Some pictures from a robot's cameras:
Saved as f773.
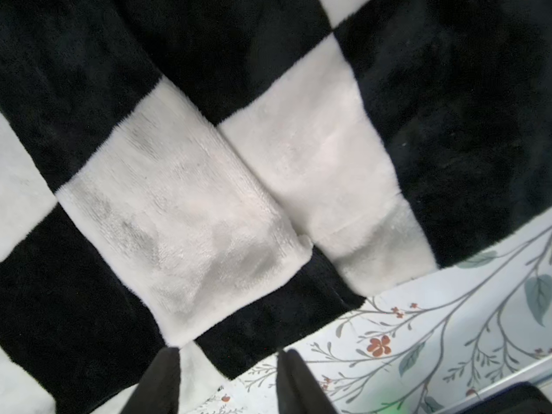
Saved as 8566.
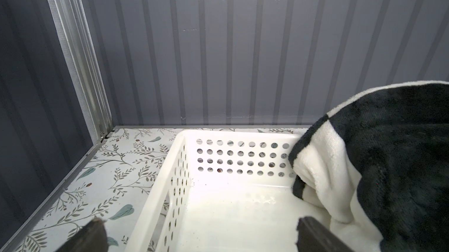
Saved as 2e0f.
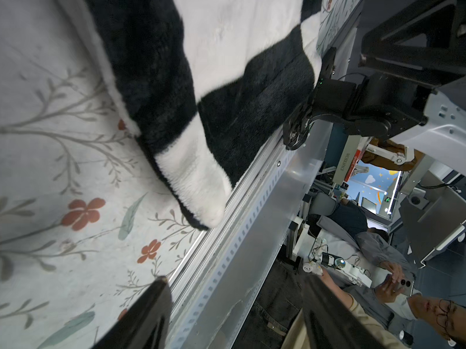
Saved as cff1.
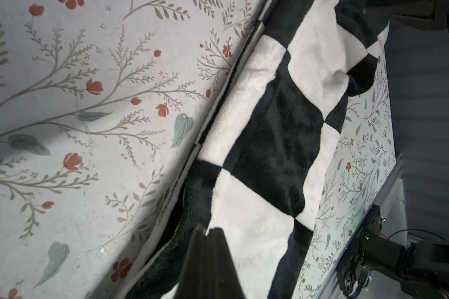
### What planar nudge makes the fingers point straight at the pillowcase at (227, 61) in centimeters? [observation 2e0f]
0.4 cm to the left; 9.2 cm up.

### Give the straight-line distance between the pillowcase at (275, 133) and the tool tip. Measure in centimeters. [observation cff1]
About 16.6 cm.

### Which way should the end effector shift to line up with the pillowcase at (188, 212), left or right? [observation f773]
Left.

